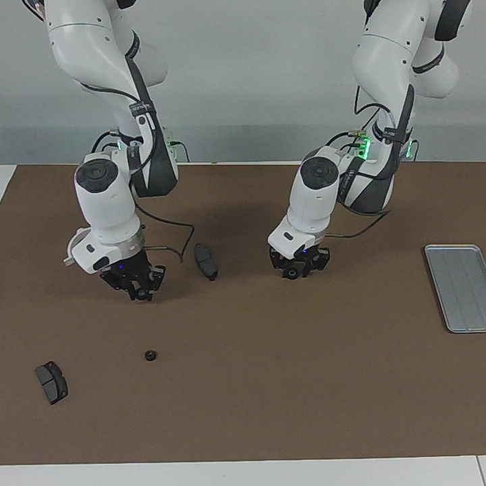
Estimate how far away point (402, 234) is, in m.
1.099
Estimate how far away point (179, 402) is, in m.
0.839
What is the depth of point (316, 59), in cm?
165.4
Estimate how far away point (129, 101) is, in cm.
76.5
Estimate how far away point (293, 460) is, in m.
0.783
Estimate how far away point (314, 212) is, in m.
0.769
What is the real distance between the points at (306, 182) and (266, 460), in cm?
52.4
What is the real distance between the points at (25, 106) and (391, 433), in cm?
185.4
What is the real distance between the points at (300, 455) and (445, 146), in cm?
174.1
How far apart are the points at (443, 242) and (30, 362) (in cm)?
101.5
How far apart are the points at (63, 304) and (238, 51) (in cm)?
115.7
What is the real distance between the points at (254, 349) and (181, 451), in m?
0.241
